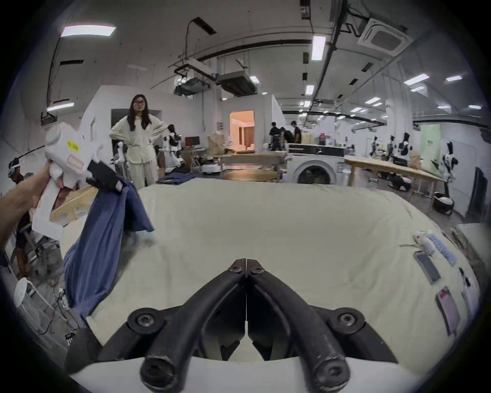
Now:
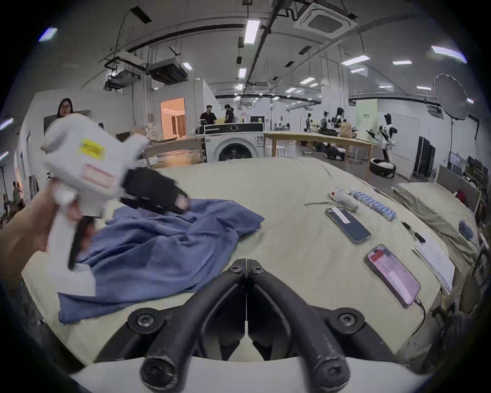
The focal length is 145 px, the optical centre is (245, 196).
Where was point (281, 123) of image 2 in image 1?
[346, 144]
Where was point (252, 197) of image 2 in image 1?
[358, 233]
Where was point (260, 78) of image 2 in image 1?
[326, 95]
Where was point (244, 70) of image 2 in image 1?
[311, 87]
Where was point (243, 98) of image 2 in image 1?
[308, 115]
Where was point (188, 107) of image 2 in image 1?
[257, 120]
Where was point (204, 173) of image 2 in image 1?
[299, 196]
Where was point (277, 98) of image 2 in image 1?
[342, 117]
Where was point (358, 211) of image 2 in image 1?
[433, 255]
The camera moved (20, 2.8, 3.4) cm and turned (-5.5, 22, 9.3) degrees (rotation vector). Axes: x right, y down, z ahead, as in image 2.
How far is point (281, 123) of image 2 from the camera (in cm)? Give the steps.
In image 1: (346, 144)
Lens distortion: too large to triangulate
Depth by eye ≈ 696.2 cm
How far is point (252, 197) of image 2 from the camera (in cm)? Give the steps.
In image 1: (358, 233)
Lens distortion: too large to triangulate
Depth by eye ≈ 48.0 cm
